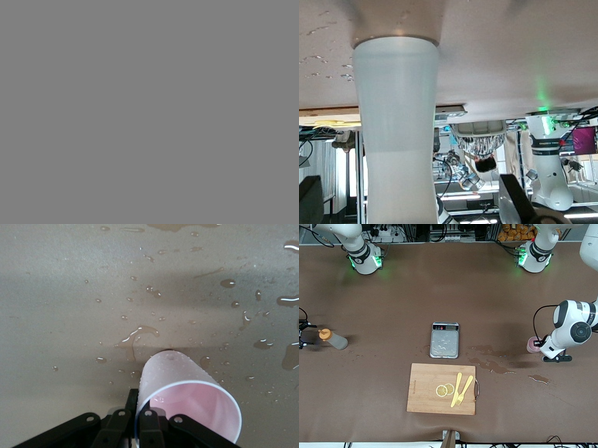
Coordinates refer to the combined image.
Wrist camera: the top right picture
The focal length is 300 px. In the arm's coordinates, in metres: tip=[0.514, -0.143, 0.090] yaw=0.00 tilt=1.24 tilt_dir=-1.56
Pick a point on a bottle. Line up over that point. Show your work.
Bottle: pixel (395, 138)
Going straight down, the gripper lands at: (406, 14)
Offset right in the image ≈ -0.014 m
Offset up in the image ≈ -0.053 m
Image right, in the arm's axes = (cos(yaw), sin(yaw)) = (cos(0.00), sin(0.00)) = (1.000, 0.000)
Image up, in the arm's axes = (-sin(yaw), cos(yaw)) = (0.000, 1.000)
Move = offset right · image right + offset up · image up = -0.014 · (1.000, 0.000) + (-0.053) · (0.000, 1.000) = (-0.014, -0.053) m
Target = tip + move = (0.514, -0.143) + (-0.014, -0.053) = (0.500, -0.196) m
Distance to move = √((-0.014)² + (-0.053)²) = 0.055 m
Lined up before moving (within 0.02 m)? 0.055 ≥ 0.02, so no
